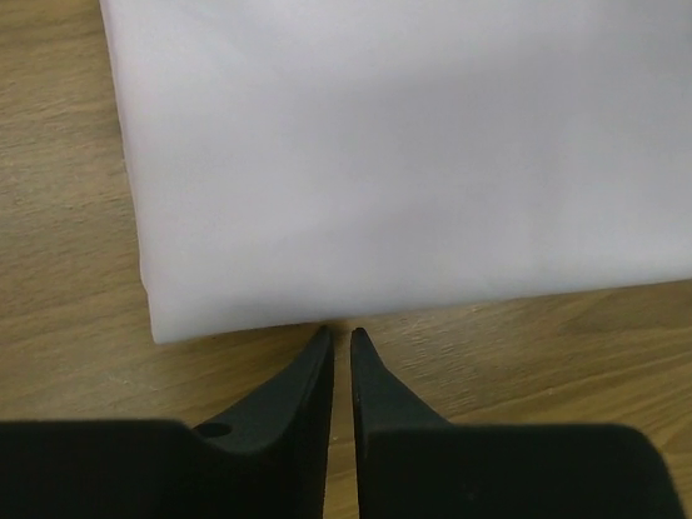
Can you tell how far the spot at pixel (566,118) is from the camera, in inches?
5.8 inches

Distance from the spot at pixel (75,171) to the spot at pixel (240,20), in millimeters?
61 millimeters

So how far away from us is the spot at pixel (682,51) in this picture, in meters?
0.150 meters

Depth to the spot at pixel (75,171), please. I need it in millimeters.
136 millimeters

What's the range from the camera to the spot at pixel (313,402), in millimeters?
102 millimeters

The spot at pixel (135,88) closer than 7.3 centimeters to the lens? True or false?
false

